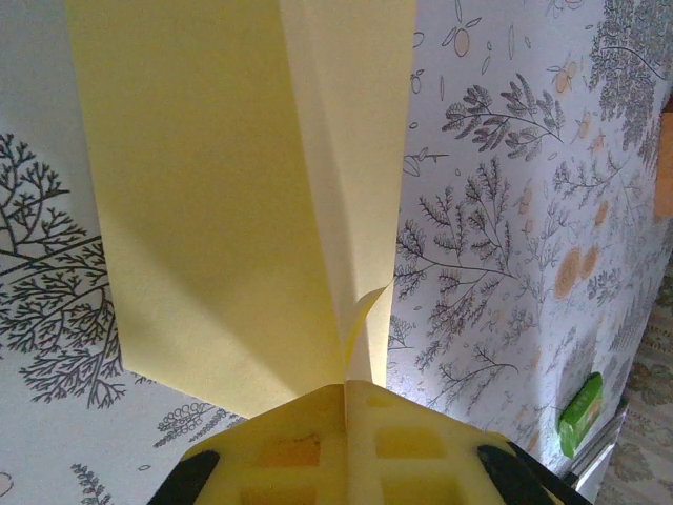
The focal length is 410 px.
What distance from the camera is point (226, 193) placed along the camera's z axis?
4.00 inches

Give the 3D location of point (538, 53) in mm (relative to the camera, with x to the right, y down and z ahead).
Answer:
(91, -92, 186)

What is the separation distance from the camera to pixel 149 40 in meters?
0.083

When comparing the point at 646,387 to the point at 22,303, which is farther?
the point at 646,387

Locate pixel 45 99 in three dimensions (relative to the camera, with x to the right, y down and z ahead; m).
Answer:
(-0.057, -0.030, 0.078)

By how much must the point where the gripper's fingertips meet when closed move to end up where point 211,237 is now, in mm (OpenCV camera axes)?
(-34, -38, 9)

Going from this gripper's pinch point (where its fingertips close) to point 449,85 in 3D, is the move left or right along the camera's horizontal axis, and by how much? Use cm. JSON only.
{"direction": "right", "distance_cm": 3.9}

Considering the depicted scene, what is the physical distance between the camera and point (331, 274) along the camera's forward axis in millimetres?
135

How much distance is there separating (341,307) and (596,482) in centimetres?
72.7

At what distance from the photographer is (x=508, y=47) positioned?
170 mm

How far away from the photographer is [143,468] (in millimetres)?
114

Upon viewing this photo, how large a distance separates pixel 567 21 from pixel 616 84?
0.089m

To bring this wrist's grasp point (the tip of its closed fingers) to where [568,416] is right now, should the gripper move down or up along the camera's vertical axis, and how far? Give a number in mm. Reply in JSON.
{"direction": "down", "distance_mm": 122}

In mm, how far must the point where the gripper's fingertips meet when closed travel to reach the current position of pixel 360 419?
22

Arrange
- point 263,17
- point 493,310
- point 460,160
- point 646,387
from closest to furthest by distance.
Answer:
point 263,17 < point 460,160 < point 493,310 < point 646,387

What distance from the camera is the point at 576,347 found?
1.185 ft

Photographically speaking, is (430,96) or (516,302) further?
(516,302)

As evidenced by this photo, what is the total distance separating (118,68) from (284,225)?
0.053 m

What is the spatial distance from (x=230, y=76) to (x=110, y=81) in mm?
25

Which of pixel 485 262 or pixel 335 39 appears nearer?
pixel 335 39

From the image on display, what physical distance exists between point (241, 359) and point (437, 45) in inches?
4.88

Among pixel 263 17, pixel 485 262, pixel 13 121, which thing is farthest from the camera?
pixel 485 262

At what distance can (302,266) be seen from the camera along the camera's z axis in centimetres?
12.4

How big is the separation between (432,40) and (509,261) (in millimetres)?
131

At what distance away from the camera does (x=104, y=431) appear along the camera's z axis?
10.4 centimetres

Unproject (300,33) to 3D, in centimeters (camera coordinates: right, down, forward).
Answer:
(-1.0, -5.6, 10.4)

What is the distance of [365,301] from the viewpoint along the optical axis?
0.154 metres
